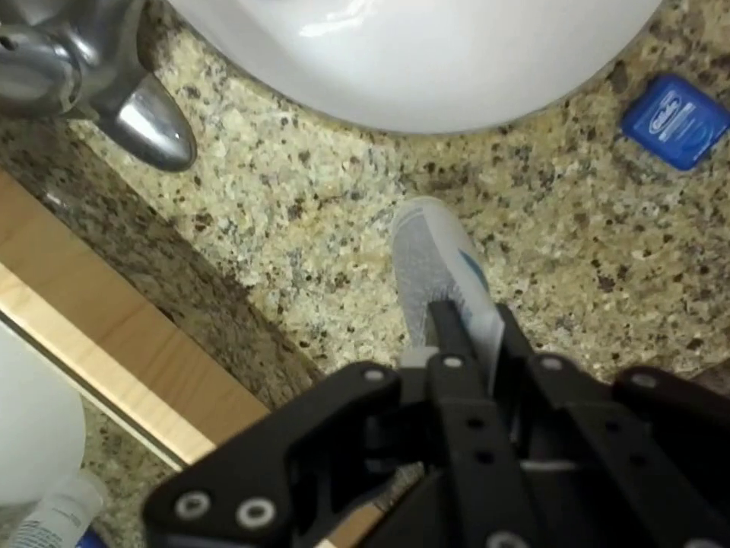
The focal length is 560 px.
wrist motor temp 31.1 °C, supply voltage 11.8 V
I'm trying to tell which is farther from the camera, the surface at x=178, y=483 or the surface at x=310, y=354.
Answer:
the surface at x=310, y=354
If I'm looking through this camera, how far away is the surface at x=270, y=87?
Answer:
approx. 36.1 cm
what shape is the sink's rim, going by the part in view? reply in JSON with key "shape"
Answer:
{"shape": "curved"}
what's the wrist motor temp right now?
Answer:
The wrist motor is at 31.1 °C.
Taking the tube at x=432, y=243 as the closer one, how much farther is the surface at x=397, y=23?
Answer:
approx. 14.7 cm
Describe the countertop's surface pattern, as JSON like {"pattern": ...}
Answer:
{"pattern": "speckled"}
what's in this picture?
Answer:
A black gripper holds a whitish tube over a bathroom counter, with a sink, a metal faucet, a small blue case and a wood-framed mirror around it.
